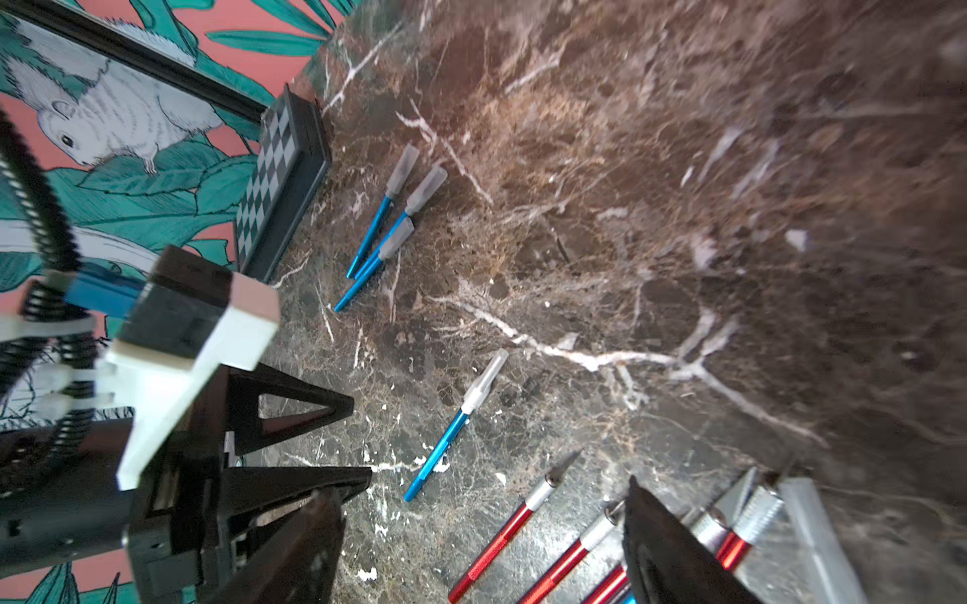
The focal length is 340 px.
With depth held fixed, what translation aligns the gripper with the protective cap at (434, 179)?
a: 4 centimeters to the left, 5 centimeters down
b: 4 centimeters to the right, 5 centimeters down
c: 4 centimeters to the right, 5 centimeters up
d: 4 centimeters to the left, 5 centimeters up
d
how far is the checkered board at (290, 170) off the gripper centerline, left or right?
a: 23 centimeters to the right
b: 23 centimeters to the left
b
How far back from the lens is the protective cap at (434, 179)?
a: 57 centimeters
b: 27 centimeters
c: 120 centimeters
b
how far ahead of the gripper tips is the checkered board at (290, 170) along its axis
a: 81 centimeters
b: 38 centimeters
b
